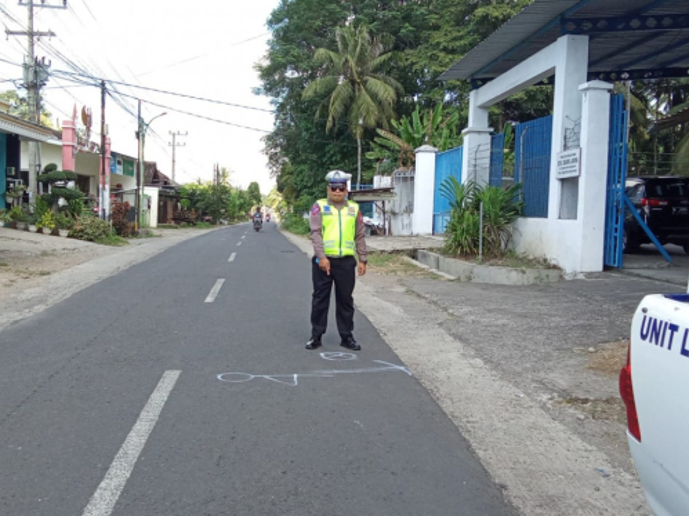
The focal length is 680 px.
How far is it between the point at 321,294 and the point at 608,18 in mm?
8475

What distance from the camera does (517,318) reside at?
9.13 m

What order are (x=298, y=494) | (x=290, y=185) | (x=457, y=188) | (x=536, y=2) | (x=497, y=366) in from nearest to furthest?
(x=298, y=494), (x=497, y=366), (x=536, y=2), (x=457, y=188), (x=290, y=185)

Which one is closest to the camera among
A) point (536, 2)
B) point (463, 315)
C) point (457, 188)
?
point (463, 315)

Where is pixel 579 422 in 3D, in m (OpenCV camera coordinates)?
(1.72, 1.21, 5.08)

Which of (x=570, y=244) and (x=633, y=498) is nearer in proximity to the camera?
(x=633, y=498)

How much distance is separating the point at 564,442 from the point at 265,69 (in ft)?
120

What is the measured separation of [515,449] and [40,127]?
25.1 meters

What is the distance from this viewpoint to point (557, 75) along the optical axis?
12.7 m

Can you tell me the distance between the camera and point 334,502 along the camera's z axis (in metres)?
3.61

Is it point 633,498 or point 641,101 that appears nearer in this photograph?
point 633,498

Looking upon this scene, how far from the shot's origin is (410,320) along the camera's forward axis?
9.06 meters

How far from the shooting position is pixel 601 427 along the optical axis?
4992mm

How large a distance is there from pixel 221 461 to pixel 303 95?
1272 inches

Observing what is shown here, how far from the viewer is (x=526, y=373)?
6469mm

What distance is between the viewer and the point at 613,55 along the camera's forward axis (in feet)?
49.7

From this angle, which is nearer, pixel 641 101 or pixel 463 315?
pixel 463 315

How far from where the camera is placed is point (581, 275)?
1174 centimetres

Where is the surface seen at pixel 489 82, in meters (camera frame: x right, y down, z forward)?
(3.62, -4.40, 17.20)

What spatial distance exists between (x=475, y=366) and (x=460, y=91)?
2594cm

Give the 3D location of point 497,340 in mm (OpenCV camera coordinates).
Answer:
(1750, 939, 7873)

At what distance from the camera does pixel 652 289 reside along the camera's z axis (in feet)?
33.1

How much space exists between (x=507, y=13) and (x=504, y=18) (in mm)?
399
